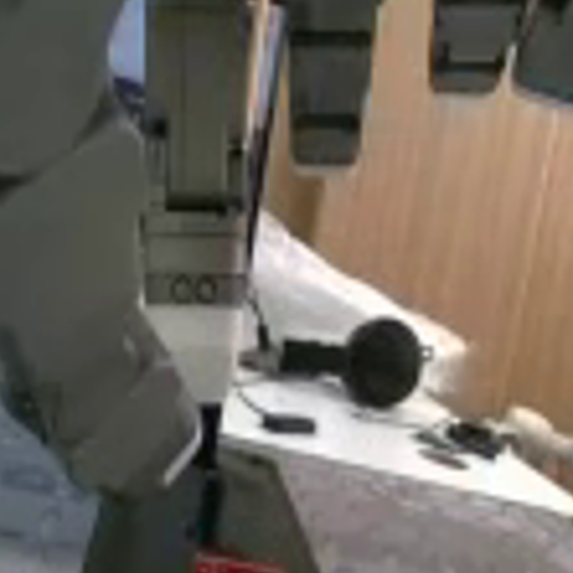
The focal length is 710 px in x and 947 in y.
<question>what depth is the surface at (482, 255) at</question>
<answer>109.8 in</answer>
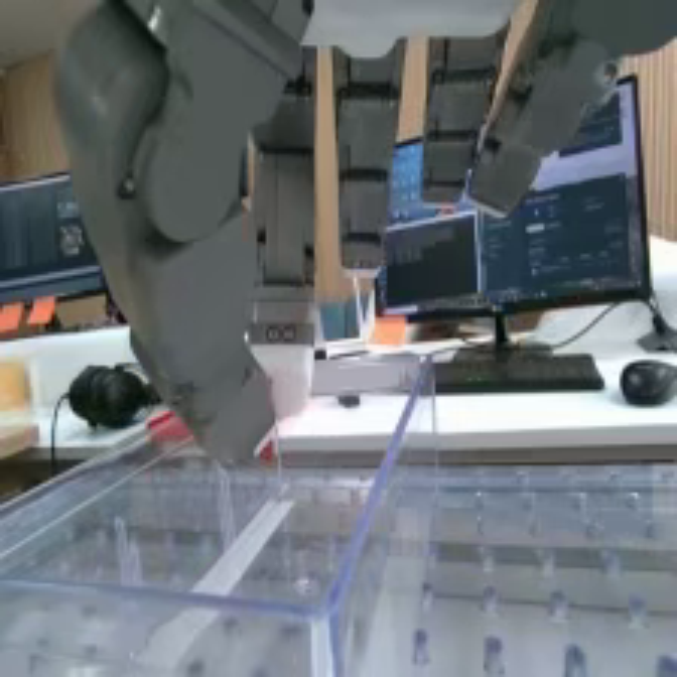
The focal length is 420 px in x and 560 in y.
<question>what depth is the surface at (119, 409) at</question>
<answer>28.1 in</answer>
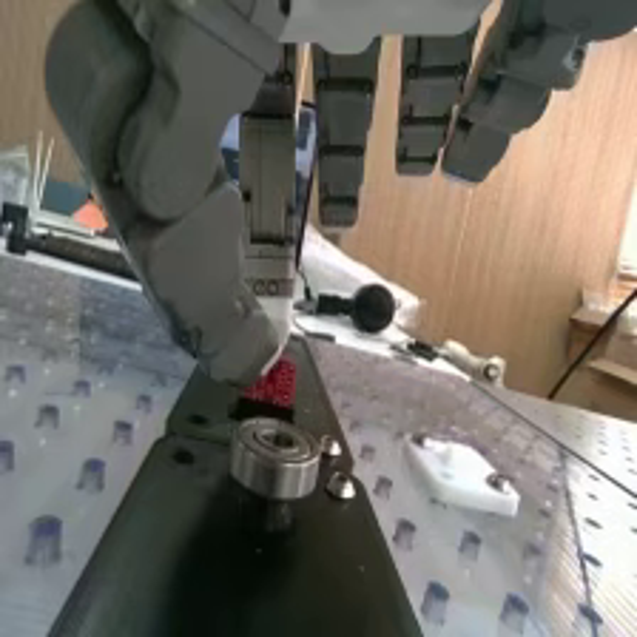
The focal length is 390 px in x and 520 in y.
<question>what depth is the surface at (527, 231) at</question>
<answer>113.2 in</answer>
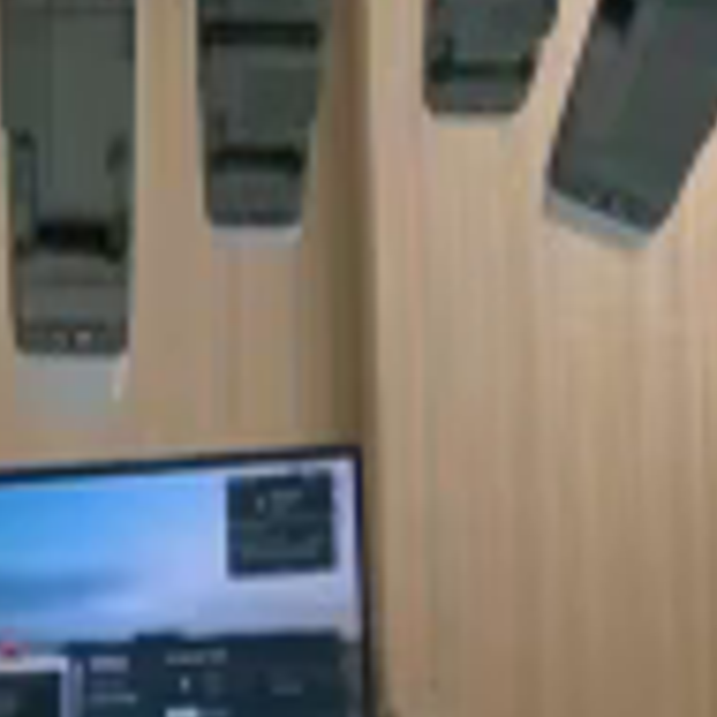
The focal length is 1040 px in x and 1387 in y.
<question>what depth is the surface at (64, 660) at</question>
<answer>39.2 in</answer>
